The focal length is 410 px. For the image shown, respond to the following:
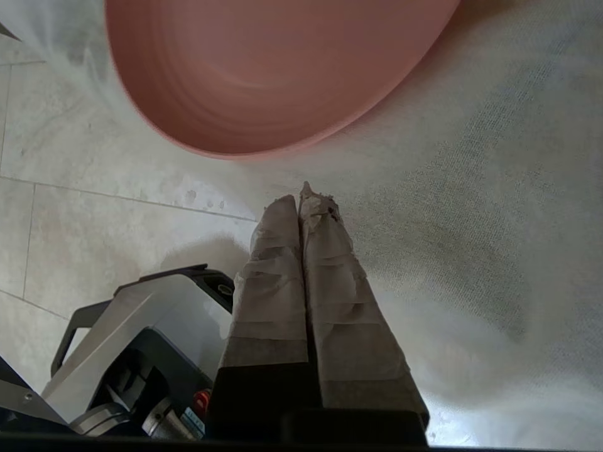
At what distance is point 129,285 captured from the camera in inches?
23.45

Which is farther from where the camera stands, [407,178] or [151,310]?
[151,310]

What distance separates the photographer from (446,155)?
16.6cm

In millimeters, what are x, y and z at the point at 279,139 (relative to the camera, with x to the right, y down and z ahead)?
(-10, -40, 185)

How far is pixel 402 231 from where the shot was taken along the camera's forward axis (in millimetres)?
183

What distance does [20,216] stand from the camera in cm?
109.0

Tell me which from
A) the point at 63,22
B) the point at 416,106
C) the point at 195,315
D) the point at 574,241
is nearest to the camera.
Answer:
the point at 574,241

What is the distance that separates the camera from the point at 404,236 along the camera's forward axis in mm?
183

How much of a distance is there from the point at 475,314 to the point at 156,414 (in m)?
0.56

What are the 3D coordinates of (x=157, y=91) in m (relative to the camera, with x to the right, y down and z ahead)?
(-0.079, -0.074, 0.218)

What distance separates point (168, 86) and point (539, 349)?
21.3 centimetres

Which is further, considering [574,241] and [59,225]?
[59,225]

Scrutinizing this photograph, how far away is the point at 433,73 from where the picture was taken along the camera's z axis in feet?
0.53

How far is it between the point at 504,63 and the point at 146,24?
7.48 inches

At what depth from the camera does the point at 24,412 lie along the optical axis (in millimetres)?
386

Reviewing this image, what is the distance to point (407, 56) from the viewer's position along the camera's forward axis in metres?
0.16

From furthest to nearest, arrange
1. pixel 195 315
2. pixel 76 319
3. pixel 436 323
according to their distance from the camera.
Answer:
pixel 76 319
pixel 195 315
pixel 436 323

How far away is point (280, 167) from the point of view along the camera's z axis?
19.9cm

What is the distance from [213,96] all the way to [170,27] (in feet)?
0.18

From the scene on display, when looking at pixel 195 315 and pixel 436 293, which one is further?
pixel 195 315

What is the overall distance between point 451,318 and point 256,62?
6.00 inches

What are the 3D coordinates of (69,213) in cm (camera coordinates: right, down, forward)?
(-60.0, -3.2, 99.7)
